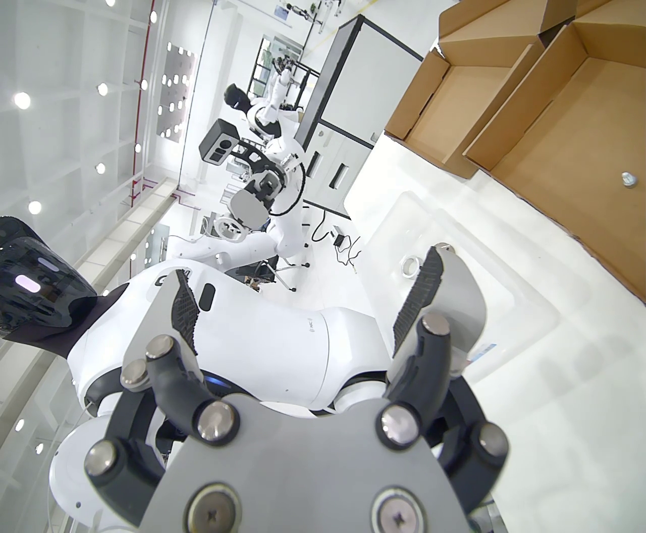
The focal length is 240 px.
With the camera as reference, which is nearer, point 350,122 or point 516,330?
point 516,330

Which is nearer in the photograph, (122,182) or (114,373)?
(114,373)

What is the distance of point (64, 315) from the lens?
1.365ft

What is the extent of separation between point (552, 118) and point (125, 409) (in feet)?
1.788

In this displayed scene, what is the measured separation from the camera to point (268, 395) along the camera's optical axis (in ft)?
1.527

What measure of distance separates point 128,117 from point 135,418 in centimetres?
681.9

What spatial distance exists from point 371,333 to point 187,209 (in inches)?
260.72

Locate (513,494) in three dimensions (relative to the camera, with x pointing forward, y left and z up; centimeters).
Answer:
(24.6, -24.0, -27.4)

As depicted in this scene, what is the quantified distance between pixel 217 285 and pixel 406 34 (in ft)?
9.712

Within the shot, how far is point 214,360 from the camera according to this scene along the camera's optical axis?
40.9 centimetres

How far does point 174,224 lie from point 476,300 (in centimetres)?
707.3

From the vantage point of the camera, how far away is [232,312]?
1.535ft

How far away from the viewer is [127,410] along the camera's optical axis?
0.067 m

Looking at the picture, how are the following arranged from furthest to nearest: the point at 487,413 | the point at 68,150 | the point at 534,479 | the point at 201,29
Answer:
the point at 201,29 → the point at 68,150 → the point at 487,413 → the point at 534,479

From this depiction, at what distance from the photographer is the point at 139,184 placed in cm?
590.9

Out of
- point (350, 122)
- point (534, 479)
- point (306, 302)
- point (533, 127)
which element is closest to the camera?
point (534, 479)

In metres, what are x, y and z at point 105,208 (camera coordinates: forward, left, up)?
(5.126, 4.368, 1.089)

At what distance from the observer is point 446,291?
78 mm

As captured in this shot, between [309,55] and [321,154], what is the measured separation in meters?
4.758

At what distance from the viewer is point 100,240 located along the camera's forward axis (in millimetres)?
5121

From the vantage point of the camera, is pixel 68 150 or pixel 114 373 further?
pixel 68 150

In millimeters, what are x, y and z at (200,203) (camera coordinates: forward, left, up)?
(6264, 2828, 1440)

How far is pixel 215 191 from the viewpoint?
241.66 inches
